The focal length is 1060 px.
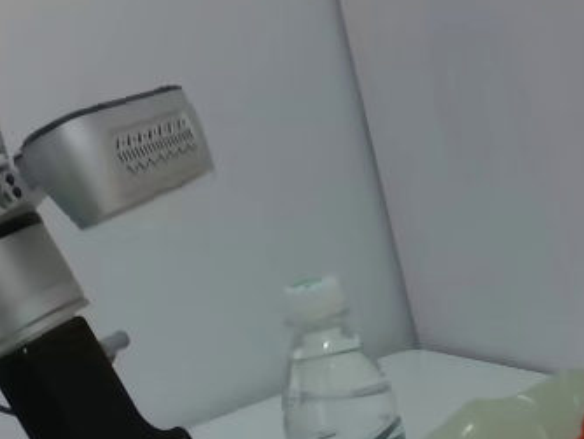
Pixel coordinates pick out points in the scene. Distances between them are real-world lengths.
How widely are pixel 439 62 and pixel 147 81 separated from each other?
26.4 centimetres

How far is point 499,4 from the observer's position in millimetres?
813

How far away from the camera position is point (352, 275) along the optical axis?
1.061m

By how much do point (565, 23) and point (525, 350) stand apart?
296 mm

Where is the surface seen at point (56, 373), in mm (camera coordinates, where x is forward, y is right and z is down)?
(452, -100, 65)

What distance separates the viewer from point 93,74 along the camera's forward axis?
0.952 m

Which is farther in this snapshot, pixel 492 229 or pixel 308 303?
pixel 492 229

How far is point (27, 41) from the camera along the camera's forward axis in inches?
36.53

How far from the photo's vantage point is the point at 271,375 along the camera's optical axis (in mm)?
1029

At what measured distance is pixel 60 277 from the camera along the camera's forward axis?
46.9cm

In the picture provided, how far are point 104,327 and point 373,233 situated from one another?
28.6 centimetres

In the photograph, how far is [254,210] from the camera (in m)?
1.016

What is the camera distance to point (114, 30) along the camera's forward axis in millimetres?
957

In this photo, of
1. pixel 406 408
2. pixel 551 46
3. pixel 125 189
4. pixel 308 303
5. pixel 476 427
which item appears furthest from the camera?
pixel 406 408

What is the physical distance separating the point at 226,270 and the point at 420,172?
0.674 feet

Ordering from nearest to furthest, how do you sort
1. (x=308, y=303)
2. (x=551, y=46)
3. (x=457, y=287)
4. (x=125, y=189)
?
(x=125, y=189)
(x=308, y=303)
(x=551, y=46)
(x=457, y=287)

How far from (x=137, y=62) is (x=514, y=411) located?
0.494 metres

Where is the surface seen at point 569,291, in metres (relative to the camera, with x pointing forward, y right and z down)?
(0.826, 0.218, 0.056)

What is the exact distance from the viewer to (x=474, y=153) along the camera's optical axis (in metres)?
0.896

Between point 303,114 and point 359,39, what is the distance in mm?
89

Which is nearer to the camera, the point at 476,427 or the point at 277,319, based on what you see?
the point at 476,427

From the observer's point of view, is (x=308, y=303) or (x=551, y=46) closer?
(x=308, y=303)

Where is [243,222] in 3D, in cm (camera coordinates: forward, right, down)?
(101.2, -4.6, 0.3)
